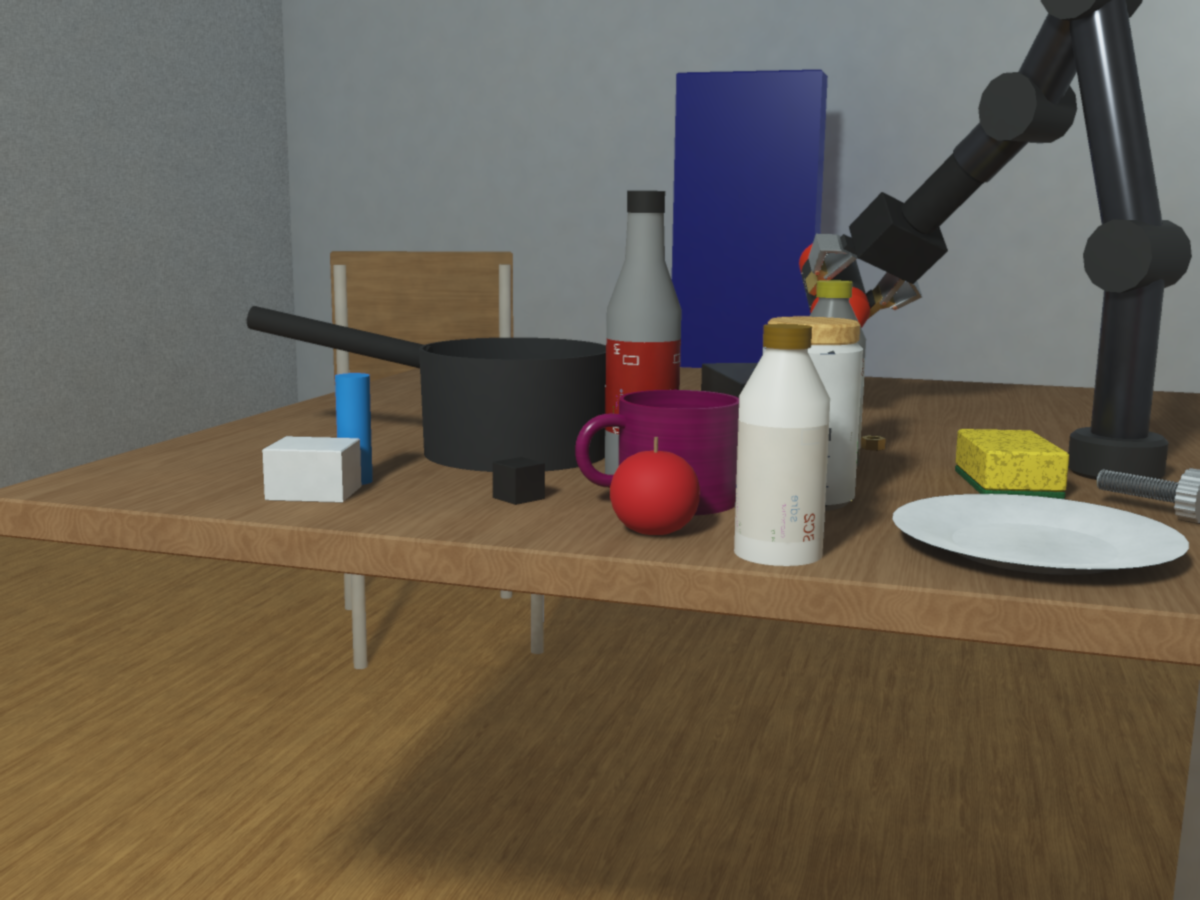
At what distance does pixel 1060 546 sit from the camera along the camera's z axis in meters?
0.770

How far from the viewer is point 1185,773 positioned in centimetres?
205.0

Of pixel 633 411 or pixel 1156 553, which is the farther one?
pixel 633 411

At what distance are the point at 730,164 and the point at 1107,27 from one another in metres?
2.004

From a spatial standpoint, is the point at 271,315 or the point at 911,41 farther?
the point at 911,41

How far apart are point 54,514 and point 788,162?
2310 millimetres

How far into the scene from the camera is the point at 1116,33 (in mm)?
947

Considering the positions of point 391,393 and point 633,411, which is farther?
point 391,393

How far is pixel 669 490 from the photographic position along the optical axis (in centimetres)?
77.2

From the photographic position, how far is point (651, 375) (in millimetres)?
927

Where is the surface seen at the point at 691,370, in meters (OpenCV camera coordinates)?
(0.126, -0.109, 1.617)

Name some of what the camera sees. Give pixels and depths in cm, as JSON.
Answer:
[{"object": "sponge", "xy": [1011, 463], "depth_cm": 90.7}, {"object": "bottle", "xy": [641, 316], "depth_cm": 91.7}]

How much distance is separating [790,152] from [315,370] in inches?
86.85

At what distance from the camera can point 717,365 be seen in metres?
1.036

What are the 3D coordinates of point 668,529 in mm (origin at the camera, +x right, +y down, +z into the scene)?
(46, 53, 785)

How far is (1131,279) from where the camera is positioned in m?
0.940

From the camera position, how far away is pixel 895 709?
7.545 ft

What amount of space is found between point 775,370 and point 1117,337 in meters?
0.401
